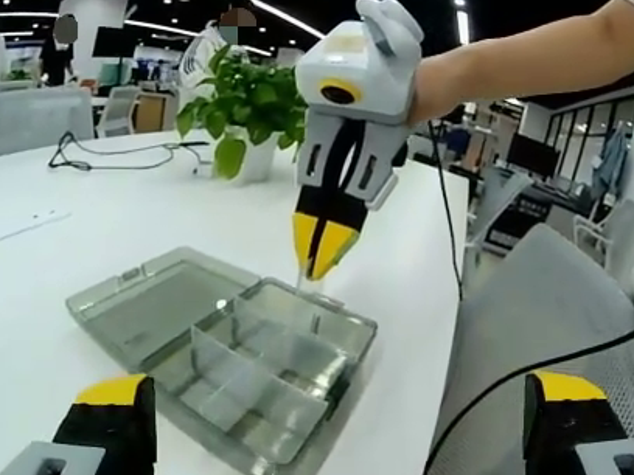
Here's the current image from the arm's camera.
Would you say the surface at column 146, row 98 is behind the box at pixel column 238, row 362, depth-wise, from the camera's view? Yes.
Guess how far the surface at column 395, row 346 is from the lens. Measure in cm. 31.4 cm.
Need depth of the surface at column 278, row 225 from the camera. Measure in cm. Approximately 54.1 cm.
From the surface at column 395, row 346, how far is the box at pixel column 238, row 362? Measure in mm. Roughly 177 mm.
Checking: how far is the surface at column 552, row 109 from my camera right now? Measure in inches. Looks like 178.1 in.
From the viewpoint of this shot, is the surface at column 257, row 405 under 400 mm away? Yes.
